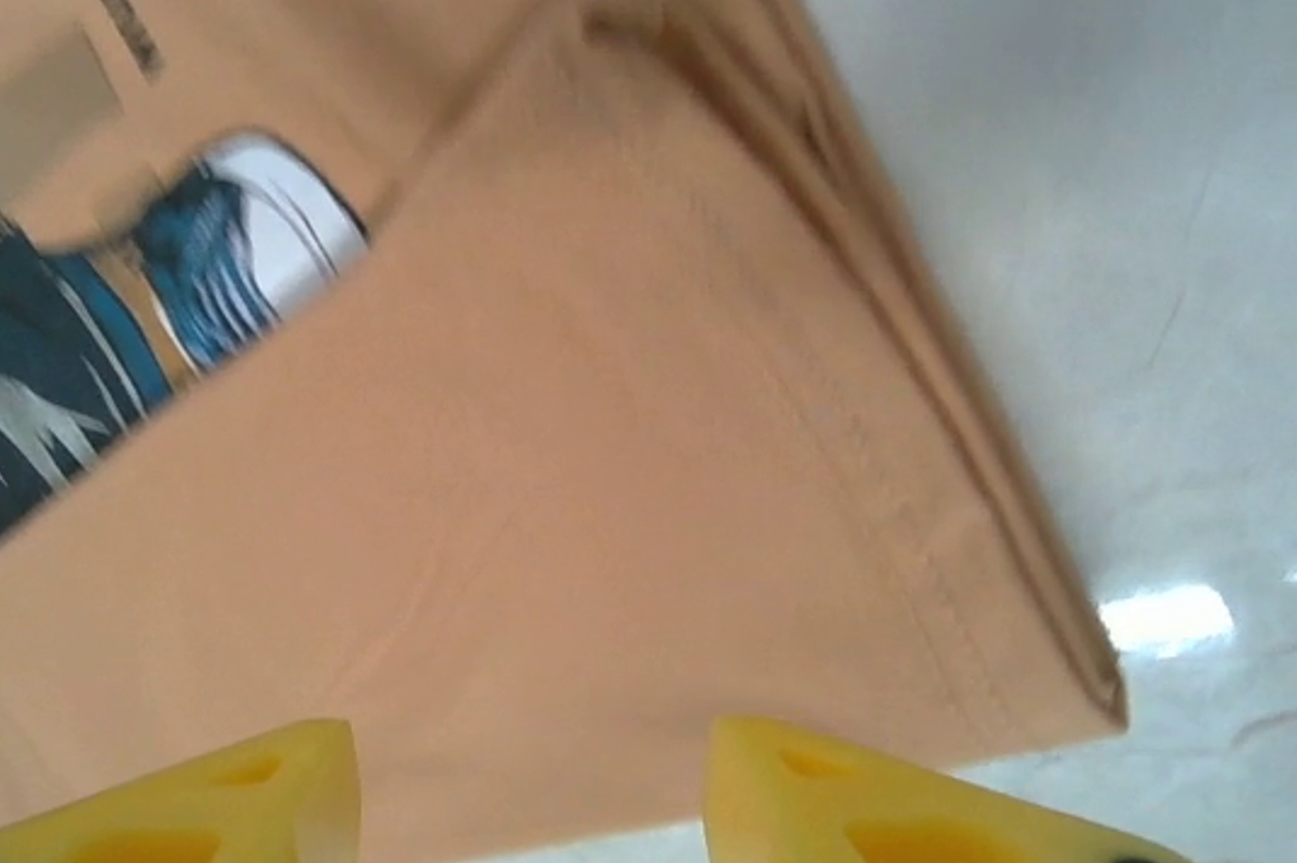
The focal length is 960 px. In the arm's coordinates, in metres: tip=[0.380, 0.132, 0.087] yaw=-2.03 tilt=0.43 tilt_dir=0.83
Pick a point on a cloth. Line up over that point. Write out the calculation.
Cloth: at (633, 454)
Where the gripper would land: (707, 482)
Error right in the picture ≈ -0.013 m
Error up in the picture ≈ 0.003 m
Picture right, in the arm's axes = (cos(yaw), sin(yaw)) = (cos(-2.03), sin(-2.03)) = (-0.443, -0.896)
Picture up, in the arm's axes = (-sin(yaw), cos(yaw)) = (0.896, -0.443)
Move = error right · picture right + error up · picture up = -0.013 · (-0.443, -0.896) + 0.003 · (0.896, -0.443) = (0.008, 0.010) m
New position = tip + move = (0.380, 0.132) + (0.008, 0.010) = (0.388, 0.142) m
Length of the move = √(0.008² + 0.010²) = 0.013 m
Lined up before the move (within 0.02 m)? 0.013 < 0.02, so yes
